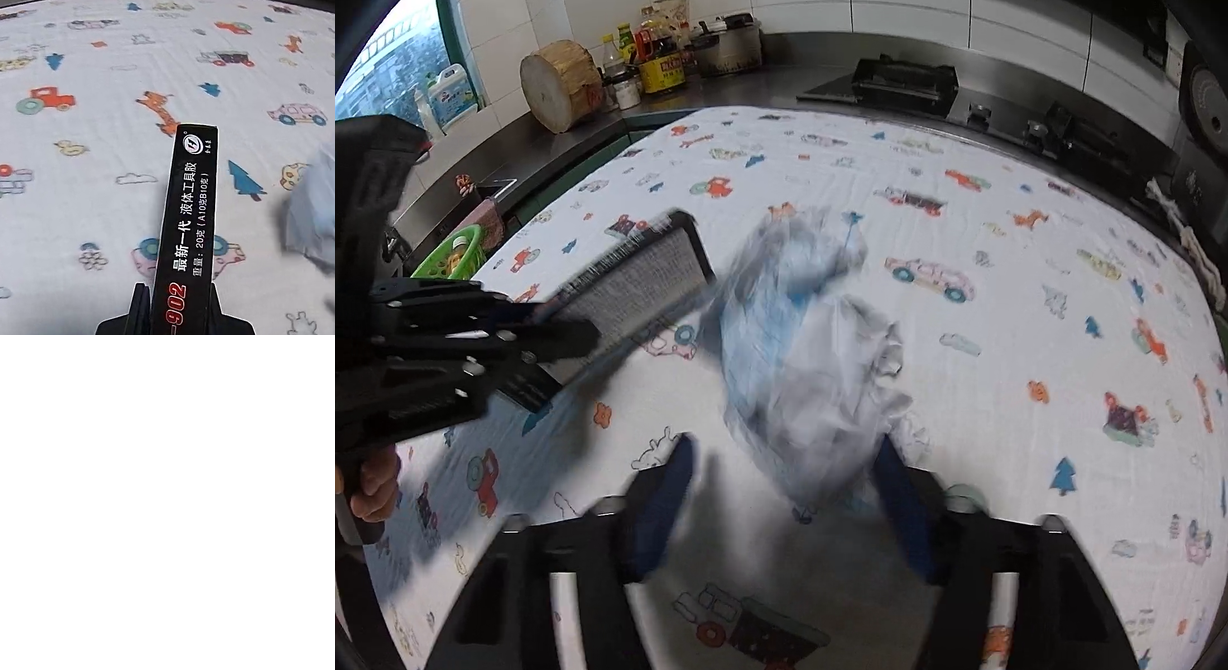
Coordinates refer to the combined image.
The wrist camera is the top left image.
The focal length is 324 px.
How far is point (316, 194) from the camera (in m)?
0.146
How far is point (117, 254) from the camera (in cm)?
16.1
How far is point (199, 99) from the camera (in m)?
0.235
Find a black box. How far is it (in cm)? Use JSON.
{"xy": [185, 251], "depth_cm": 10.7}
